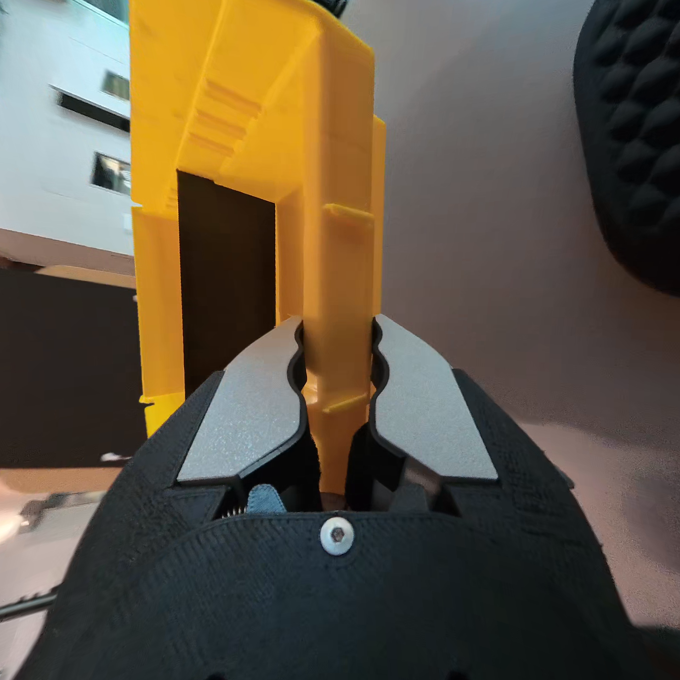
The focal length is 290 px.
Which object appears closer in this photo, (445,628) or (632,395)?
(445,628)

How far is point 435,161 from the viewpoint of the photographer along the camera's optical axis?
10.09 inches

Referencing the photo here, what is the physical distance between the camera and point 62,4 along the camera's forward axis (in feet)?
11.744

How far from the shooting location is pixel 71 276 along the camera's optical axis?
43.7cm

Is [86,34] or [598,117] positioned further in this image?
[86,34]

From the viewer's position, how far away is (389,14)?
35.3 centimetres

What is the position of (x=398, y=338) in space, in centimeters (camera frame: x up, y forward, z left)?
(0.0, 10.8, -2.2)

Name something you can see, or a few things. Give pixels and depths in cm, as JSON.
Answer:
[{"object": "yellow bin", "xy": [257, 147], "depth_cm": 16.9}, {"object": "black padded cushion", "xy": [633, 129], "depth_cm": 12.9}, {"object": "black divider", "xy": [226, 279], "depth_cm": 22.2}]

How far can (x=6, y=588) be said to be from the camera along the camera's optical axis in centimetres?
321.7

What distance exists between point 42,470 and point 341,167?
60.6 centimetres

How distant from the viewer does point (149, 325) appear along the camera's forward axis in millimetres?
302

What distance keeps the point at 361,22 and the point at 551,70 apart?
1.282 ft

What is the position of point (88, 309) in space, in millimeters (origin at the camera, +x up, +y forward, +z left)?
(47, 442, 389)

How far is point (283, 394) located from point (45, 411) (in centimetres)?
55.2

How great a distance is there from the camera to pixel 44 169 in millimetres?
3456

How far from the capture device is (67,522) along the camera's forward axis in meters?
3.726

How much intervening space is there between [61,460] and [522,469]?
61.1cm

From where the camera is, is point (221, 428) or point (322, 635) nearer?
point (322, 635)
